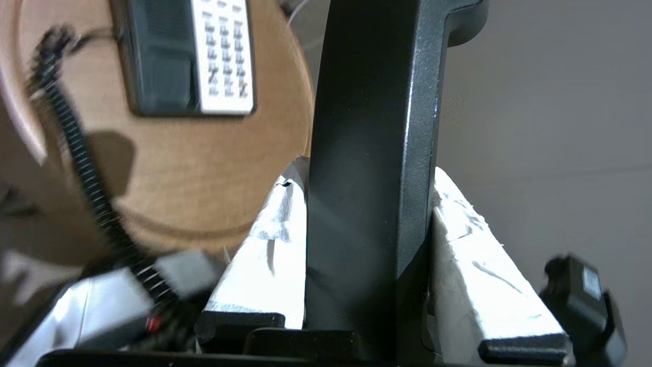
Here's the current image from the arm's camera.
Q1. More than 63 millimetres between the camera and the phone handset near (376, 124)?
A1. Yes.

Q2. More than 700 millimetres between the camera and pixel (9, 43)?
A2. No.

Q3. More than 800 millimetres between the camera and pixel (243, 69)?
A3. No.

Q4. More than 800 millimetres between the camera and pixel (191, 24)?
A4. No.

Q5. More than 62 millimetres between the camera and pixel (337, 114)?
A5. Yes.

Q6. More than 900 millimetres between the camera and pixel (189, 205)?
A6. No.

